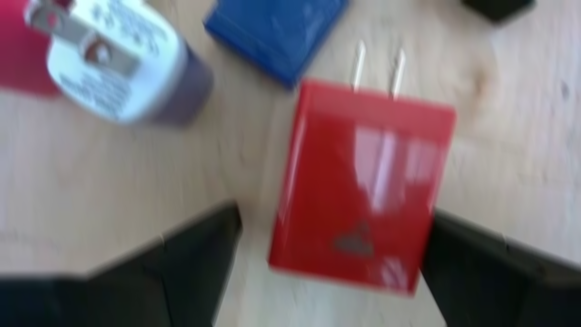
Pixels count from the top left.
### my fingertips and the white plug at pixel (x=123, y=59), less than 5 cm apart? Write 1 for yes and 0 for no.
0

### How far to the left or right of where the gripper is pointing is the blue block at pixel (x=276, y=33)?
1.5 cm left

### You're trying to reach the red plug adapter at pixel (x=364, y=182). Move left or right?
Right

